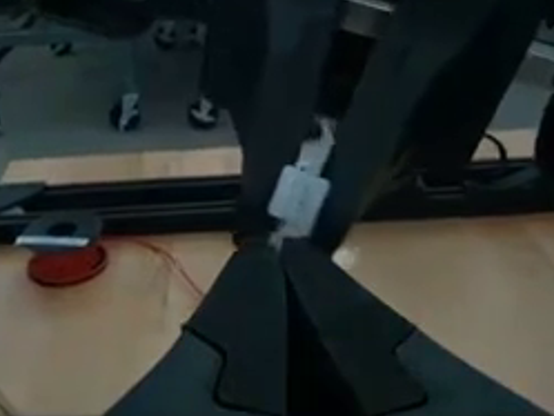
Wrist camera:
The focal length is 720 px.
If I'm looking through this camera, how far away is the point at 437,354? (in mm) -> 71 mm
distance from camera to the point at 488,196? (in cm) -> 64.1 cm
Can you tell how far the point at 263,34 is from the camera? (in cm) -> 15.9 cm
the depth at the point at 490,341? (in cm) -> 50.1 cm
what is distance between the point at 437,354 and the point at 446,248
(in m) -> 0.544 m
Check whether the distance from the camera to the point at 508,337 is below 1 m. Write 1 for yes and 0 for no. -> 1
